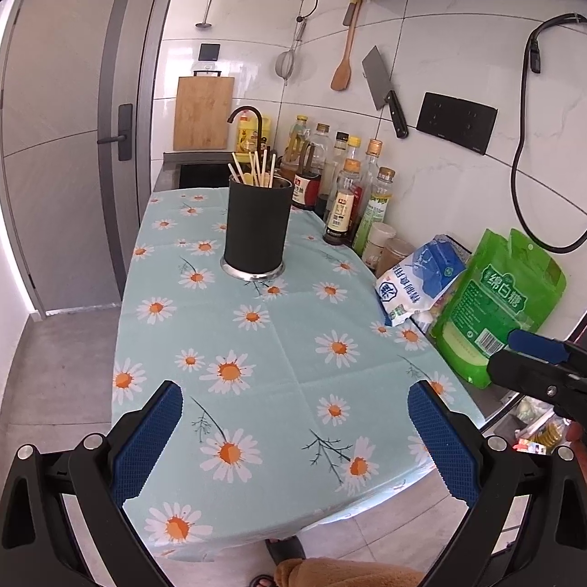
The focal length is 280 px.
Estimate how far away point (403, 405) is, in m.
0.333
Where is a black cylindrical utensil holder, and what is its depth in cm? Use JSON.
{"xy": [258, 211], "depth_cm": 41.1}
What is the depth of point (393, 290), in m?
0.476
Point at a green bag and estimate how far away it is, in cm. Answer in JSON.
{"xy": [510, 287], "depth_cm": 31.6}
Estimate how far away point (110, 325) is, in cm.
141.2
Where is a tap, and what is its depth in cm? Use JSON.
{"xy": [243, 108], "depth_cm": 91.0}
